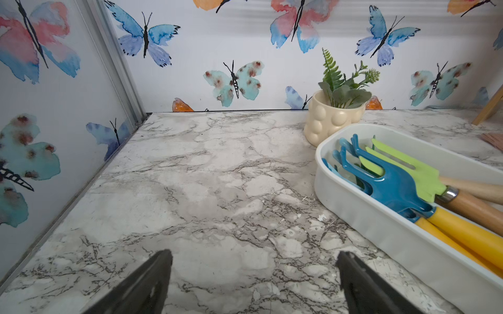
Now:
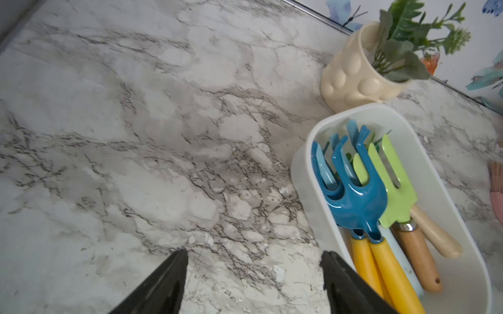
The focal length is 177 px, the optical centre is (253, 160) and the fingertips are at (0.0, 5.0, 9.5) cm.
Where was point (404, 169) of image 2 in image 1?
[407, 154]
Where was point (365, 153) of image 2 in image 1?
[366, 153]
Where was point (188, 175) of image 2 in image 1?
[232, 234]
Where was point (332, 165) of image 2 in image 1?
[348, 173]
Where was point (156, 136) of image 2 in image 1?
[197, 213]
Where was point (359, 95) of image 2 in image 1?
[336, 127]
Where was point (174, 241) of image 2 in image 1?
[239, 303]
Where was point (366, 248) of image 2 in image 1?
[427, 224]
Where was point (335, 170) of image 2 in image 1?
[353, 175]
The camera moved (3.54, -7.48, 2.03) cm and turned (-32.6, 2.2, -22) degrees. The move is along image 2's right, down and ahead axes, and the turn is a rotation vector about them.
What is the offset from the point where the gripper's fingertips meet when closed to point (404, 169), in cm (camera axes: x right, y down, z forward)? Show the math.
Match in image 1: (407, 154)
Lens distortion: small
With the camera's turn undone = (407, 154) rotated by (32.6, -2.2, 22) degrees = (419, 112)
Shift in y = 112 - 169 = -57 px
Pixels from centre = 112 - 160 = -48 px
Depth = (focal length * move down - pixels from centre * move ahead) / shift = (177 * (-7.48) - (-48) * 2.03) / (-57) = (-1323.96 - (-97.44)) / (-57) = -1226.52 / (-57) = 21.5 cm
Right of the camera = (x - centre x) * depth / focal length = (404 - 253) * 21.5 / 177 = 18.3 cm
Down from the camera = (y - centre y) * depth / focal length = (169 - 160) * 21.5 / 177 = 1.1 cm
From the fingertips = (right, down, depth) - fingertips = (18.3, 1.1, 21.5) - (0.0, 5.0, 9.5) = (18.3, -3.9, 12.0) cm
Between the fingers? no
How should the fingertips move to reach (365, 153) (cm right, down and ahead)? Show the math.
Match in image 1: (366, 153)
Lens distortion: small
With the camera's turn undone = (366, 153) rotated by (32.6, -2.2, 22) degrees = (384, 93)
Shift in y = 93 - 153 = -60 px
Pixels from centre = 93 - 160 = -67 px
Depth = (focal length * move down - pixels from centre * move ahead) / shift = (177 * (-7.48) - (-67) * 2.03) / (-60) = (-1323.96 - (-136.01)) / (-60) = -1187.95 / (-60) = 19.8 cm
Right of the camera: about 12.5 cm
Down from the camera: about -0.6 cm
From the fingertips = (right, down, depth) - fingertips = (12.5, -0.6, 19.8) - (0.0, 5.0, 9.5) = (12.5, -5.6, 10.3) cm
Between the fingers? no
